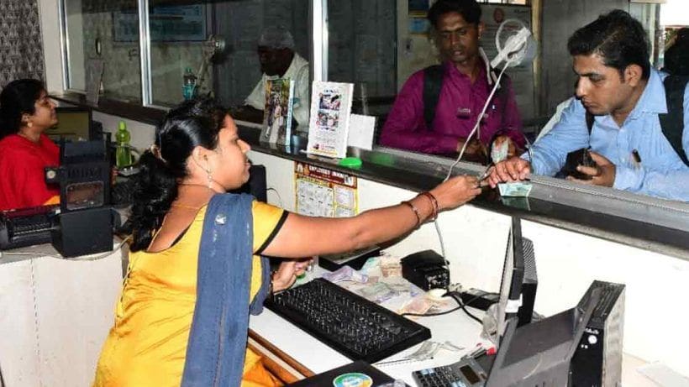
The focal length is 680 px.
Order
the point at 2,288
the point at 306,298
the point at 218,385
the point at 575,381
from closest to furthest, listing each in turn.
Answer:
1. the point at 575,381
2. the point at 218,385
3. the point at 306,298
4. the point at 2,288

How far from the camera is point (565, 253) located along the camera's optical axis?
1635 mm

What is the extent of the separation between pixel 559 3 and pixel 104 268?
8.69 ft

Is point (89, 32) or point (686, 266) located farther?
point (89, 32)

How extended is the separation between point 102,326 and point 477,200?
1422 millimetres

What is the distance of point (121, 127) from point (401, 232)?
7.57 feet

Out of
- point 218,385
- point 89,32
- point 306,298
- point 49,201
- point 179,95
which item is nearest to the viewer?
point 218,385

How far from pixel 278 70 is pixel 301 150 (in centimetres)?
84

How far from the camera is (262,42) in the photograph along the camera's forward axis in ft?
11.5

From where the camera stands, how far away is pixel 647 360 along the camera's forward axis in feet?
4.99

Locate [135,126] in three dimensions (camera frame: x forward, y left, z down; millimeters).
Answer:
(3850, 1179, -379)

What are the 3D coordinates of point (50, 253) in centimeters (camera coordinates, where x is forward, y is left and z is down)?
(229, 99, 20)

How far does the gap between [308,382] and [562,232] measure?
2.34ft

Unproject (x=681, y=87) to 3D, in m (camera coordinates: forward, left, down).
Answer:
(1.70, -0.84, -0.26)

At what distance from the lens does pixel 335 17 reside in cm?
304

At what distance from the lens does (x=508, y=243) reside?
1.51 metres

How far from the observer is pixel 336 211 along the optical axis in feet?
7.64

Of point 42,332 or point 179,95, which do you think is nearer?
point 42,332

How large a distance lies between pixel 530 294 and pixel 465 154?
3.33ft

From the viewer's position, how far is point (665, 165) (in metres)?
1.73

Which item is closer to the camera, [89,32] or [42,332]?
[42,332]

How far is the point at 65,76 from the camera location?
193 inches

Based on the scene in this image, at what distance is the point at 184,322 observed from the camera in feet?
5.26
